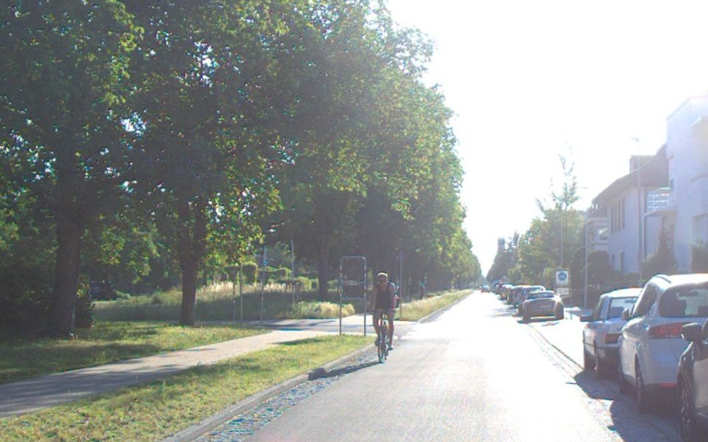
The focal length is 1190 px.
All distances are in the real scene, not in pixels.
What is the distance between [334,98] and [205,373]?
16259 millimetres

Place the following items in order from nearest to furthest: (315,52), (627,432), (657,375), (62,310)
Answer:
(627,432) < (657,375) < (62,310) < (315,52)

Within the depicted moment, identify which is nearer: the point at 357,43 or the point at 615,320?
the point at 615,320

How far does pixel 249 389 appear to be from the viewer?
15919 millimetres

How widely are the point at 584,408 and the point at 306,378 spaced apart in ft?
21.2

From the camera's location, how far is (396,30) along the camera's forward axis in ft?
107

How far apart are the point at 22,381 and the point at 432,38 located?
65.3 feet

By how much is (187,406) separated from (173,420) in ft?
4.46

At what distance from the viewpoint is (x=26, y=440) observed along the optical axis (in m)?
11.0

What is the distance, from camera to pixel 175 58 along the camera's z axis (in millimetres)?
23538

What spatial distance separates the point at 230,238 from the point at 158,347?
11319mm

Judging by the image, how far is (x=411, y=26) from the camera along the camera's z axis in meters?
32.7

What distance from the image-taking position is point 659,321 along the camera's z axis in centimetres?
1351

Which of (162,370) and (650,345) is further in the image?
(162,370)

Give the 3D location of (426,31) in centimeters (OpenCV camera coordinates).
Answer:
(204, -505, 3352)

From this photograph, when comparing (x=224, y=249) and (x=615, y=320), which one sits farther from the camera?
(x=224, y=249)

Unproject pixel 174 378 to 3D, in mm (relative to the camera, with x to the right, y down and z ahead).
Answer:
(-2604, 2186, 17366)

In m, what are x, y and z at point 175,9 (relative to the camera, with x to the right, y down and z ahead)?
(-3.48, -3.94, 23.77)

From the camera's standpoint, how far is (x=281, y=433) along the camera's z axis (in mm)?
12114

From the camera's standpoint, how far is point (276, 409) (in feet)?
47.5

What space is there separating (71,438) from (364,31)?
24.9 meters

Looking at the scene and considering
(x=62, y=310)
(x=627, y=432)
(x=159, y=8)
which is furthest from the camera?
(x=62, y=310)

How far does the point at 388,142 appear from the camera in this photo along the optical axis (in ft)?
109
